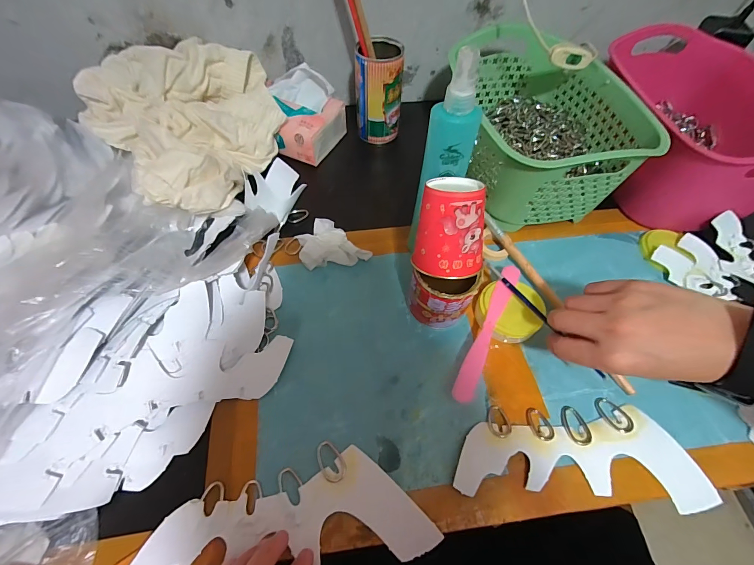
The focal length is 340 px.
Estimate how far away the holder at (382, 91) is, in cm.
49.0
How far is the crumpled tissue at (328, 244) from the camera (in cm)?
40.5
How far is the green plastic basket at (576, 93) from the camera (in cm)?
44.2
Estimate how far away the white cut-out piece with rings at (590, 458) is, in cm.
30.4
